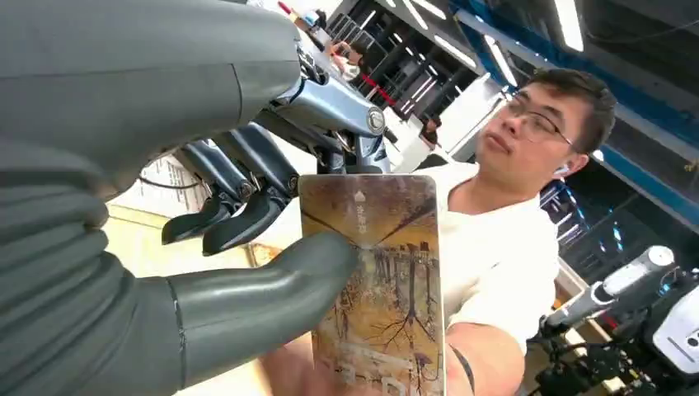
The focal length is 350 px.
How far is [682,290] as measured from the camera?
1357 mm

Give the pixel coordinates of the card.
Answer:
(374,289)

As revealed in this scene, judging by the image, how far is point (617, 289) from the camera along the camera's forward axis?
1504mm

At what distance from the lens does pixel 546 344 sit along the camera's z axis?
1.693 metres

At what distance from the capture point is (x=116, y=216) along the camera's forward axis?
0.395 m

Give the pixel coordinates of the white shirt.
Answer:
(494, 256)
